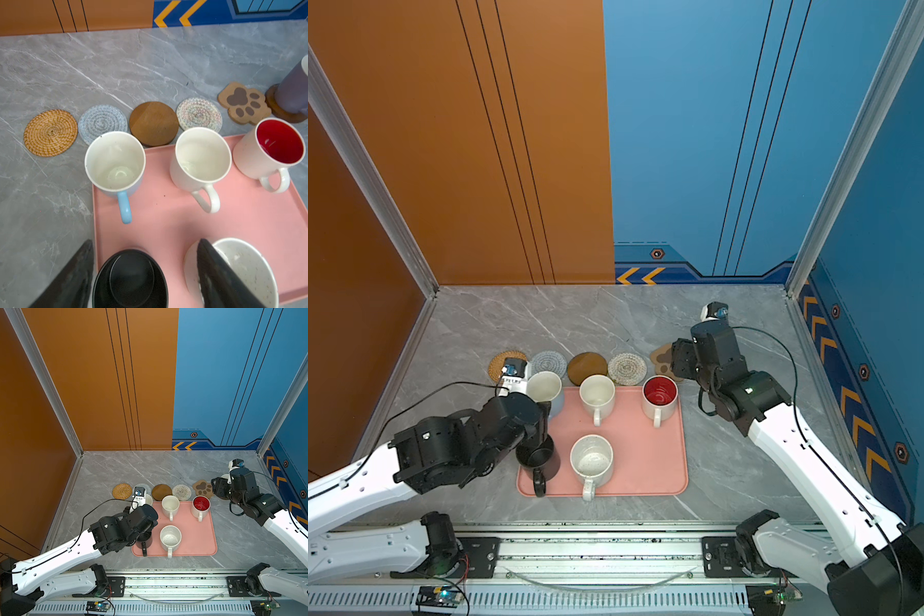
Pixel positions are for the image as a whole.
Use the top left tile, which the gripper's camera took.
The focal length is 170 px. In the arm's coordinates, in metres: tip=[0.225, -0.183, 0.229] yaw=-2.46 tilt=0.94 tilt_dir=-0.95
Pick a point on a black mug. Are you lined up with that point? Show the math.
Black mug: at (130, 277)
Where the gripper would land, going straight down: (134, 247)
Error right in the image ~ -0.005 m
Error up in the image ~ -0.038 m
Image right, in the arm's axes = (cos(yaw), sin(yaw)) = (cos(-2.46), sin(-2.46)) = (-0.777, -0.630)
Image up, in the arm's axes = (-sin(yaw), cos(yaw)) = (0.630, -0.777)
Move = error right * image right + error up * image up = -0.005 * (-0.777, -0.630) + (-0.038) * (0.630, -0.777) = (-0.020, 0.033) m
Target = tip + move = (0.225, -0.183) + (-0.020, 0.033) = (0.205, -0.150) m
Distance to move = sqrt((-0.020)**2 + 0.033**2) = 0.039 m
Lined up (within 0.02 m)? 0.039 >= 0.02, so no
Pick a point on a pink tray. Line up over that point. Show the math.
Pink tray: at (252, 226)
Where the gripper would land, going straight down: (134, 247)
Error right in the image ~ 0.211 m
Error up in the image ~ 0.027 m
Image right, in the arm's axes = (cos(yaw), sin(yaw)) = (cos(-2.46), sin(-2.46)) = (-0.777, -0.630)
Image up, in the arm's axes = (-sin(yaw), cos(yaw)) = (0.630, -0.777)
Move = error right * image right + error up * image up = 0.211 * (-0.777, -0.630) + 0.027 * (0.630, -0.777) = (-0.147, -0.154) m
Target = tip + move = (0.225, -0.183) + (-0.147, -0.154) = (0.078, -0.337) m
Distance to move = sqrt((-0.147)**2 + (-0.154)**2) = 0.213 m
Lined up before moving (within 0.02 m)? 0.213 >= 0.02, so no
